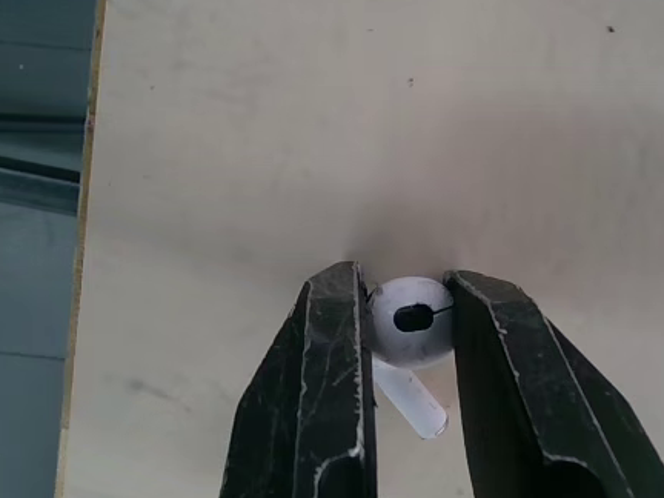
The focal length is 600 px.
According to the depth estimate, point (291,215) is 10 centimetres from the camera.
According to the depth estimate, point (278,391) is 7 centimetres from the camera.
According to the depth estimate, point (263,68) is 10 centimetres from the camera.
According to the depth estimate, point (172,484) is 12 centimetres from the camera.
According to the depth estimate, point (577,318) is 10 centimetres from the camera.
